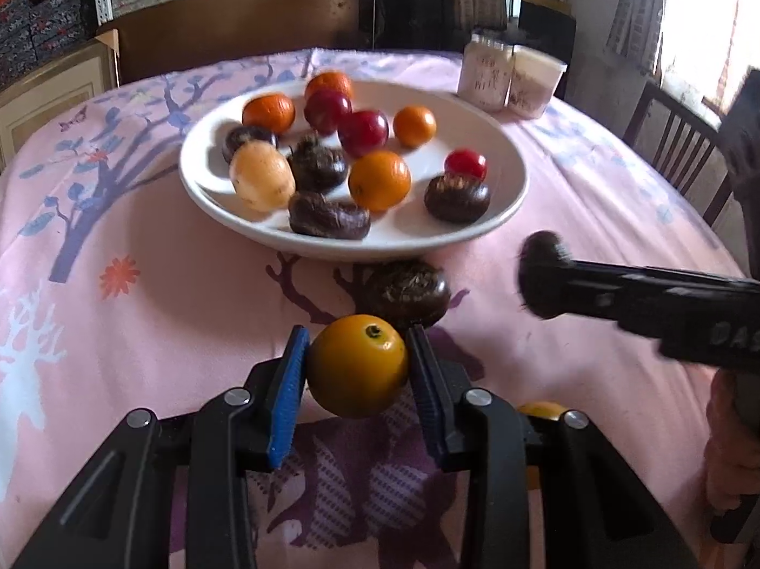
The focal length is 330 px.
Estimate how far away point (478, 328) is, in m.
0.163
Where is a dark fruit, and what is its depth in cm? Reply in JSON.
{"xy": [458, 198], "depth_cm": 19.0}
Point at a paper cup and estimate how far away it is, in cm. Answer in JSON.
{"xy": [537, 74], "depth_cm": 31.9}
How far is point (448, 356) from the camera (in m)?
0.151
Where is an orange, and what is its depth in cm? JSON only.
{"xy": [356, 359], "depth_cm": 9.9}
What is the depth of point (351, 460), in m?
0.116
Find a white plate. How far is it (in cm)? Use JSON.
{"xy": [407, 230], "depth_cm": 19.6}
